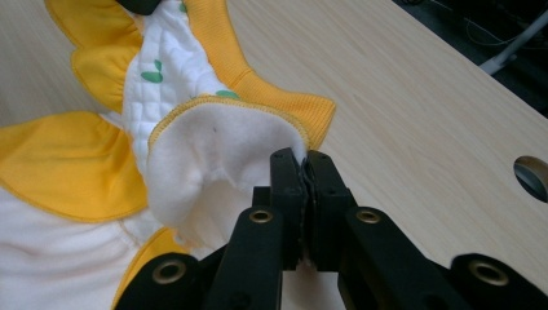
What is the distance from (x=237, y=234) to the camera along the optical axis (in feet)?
0.206

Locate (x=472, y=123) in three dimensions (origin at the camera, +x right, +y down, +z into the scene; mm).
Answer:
(208, -33, 292)

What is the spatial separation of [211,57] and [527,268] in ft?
0.936

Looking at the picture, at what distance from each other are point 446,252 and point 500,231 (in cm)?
5.9

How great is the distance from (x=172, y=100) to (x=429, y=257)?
0.216 m

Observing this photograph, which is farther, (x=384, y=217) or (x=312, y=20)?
(x=312, y=20)

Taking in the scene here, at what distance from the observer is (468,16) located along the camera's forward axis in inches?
59.39

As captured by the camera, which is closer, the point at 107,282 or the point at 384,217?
the point at 384,217

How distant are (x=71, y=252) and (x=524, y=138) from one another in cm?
41.8

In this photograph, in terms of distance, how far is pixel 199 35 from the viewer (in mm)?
140

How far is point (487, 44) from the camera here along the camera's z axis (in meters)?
1.451

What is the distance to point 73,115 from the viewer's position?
231 millimetres

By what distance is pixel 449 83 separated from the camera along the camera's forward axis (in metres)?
0.317

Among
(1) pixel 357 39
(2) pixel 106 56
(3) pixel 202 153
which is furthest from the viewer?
(1) pixel 357 39

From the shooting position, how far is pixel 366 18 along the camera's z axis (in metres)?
0.353

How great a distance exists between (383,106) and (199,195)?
226 millimetres

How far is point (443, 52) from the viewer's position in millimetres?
344

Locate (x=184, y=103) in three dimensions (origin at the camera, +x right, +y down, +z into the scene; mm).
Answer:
(-32, -18, 101)

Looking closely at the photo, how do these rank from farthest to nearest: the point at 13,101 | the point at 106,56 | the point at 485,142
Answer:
the point at 485,142 > the point at 13,101 > the point at 106,56

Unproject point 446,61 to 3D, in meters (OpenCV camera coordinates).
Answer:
(0.208, -0.112, 0.335)

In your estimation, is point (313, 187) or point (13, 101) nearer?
point (313, 187)

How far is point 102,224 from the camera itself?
19.6 centimetres
